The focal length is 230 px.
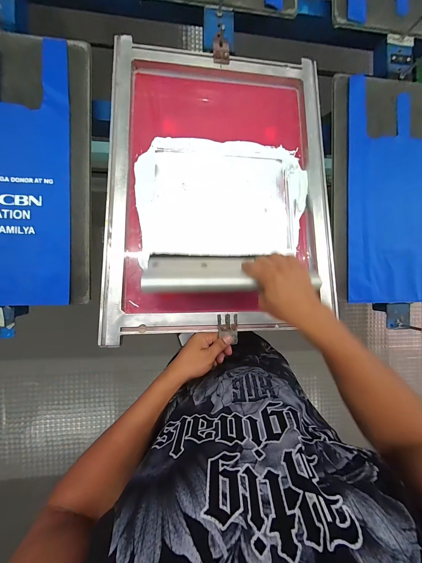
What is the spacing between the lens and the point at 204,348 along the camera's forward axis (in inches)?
16.16

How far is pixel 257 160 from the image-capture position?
536 millimetres

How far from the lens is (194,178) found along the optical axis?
0.508m

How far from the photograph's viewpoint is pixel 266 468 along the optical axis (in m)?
0.221

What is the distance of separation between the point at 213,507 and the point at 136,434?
215 millimetres

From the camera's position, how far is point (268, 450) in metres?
0.239

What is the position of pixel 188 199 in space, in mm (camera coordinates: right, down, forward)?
(-49, -182, 500)

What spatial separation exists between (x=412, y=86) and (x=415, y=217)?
344 mm

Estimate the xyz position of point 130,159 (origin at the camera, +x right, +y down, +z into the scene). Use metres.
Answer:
(-0.174, -0.265, 0.493)

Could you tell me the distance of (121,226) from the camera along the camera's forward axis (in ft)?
1.479

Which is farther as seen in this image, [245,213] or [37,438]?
[37,438]

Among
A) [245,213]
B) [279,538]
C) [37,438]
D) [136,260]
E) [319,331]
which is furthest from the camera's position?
[37,438]

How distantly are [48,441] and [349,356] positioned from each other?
5.462 ft

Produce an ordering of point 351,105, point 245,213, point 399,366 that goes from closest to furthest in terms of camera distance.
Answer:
1. point 245,213
2. point 351,105
3. point 399,366

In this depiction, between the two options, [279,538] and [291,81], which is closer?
[279,538]

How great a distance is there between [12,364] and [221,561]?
5.245 feet

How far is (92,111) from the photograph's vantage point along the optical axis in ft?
1.753

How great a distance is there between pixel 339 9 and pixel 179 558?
40.99 inches

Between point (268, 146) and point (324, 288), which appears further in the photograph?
point (268, 146)

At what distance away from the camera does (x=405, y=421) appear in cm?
30.1

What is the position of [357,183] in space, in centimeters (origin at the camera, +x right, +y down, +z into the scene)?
(38.9, -26.1, 60.4)

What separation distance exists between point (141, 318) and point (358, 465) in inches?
14.12

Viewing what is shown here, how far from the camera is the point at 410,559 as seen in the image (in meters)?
0.150
